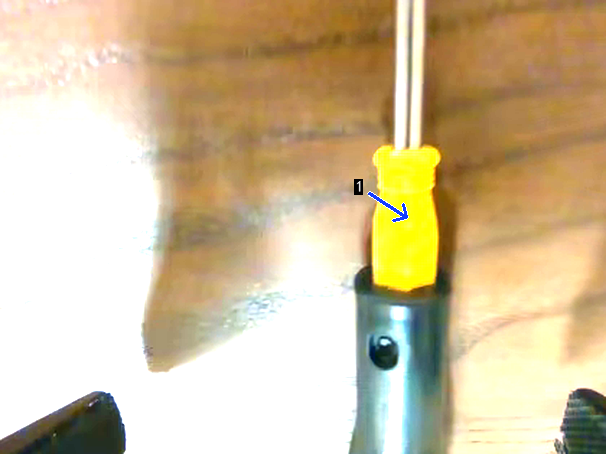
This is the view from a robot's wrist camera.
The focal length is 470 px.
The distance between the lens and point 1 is 7.8cm.
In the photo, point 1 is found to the right of the gripper.
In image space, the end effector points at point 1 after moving up.
